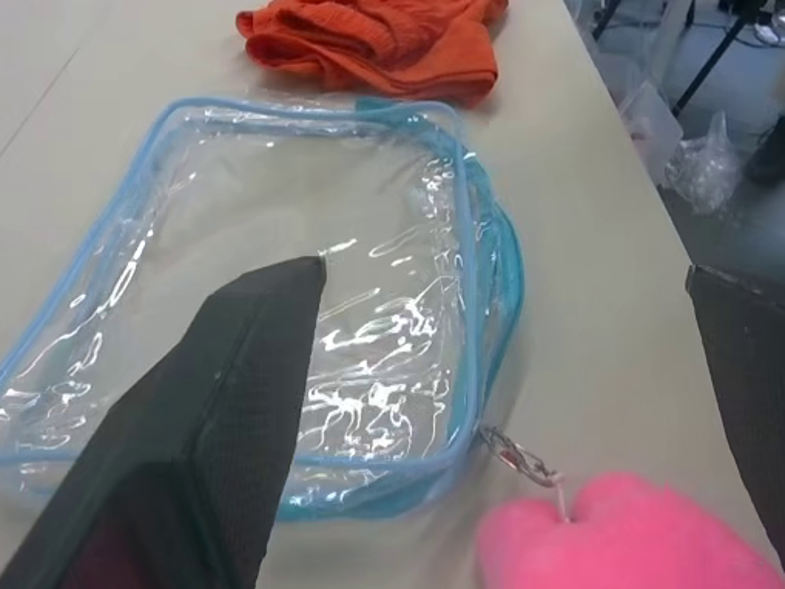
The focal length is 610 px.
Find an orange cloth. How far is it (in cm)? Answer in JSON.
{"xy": [394, 28], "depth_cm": 44.1}
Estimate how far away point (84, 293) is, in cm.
29.0
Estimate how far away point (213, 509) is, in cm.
6.2
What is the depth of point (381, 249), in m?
0.319
